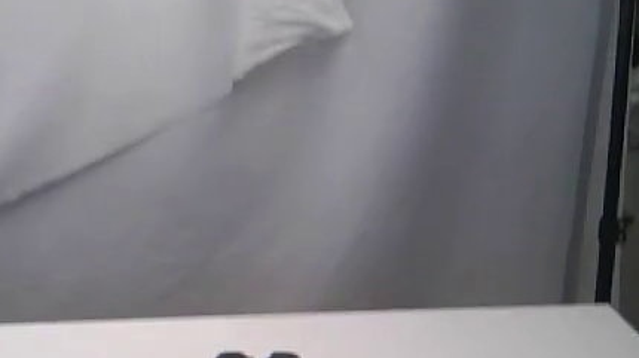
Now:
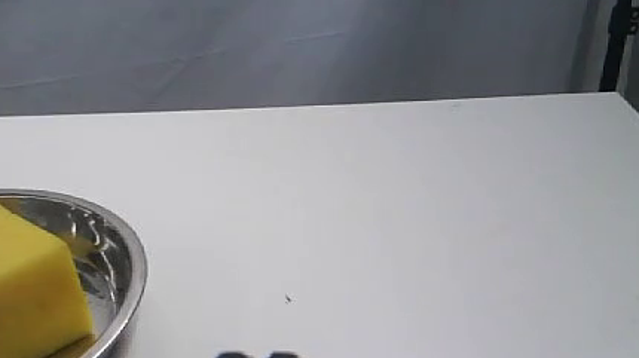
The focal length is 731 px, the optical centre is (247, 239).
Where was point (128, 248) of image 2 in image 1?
out of view
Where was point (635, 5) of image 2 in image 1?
[620, 216]
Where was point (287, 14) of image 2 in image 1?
[293, 221]
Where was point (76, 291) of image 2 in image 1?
out of view
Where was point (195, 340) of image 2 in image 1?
out of view
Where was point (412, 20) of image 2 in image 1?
[410, 227]
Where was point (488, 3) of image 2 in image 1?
[480, 213]
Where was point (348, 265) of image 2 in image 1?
out of view
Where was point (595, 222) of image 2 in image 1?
out of view
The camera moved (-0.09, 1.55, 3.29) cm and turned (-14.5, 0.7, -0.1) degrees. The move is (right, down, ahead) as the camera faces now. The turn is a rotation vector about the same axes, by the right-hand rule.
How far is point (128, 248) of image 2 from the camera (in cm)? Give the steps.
In image 1: out of view, so can't triangulate
Estimated depth: about 41.7 cm
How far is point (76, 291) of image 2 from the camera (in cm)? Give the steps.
In image 1: out of view, so can't triangulate
Estimated depth: about 39.8 cm
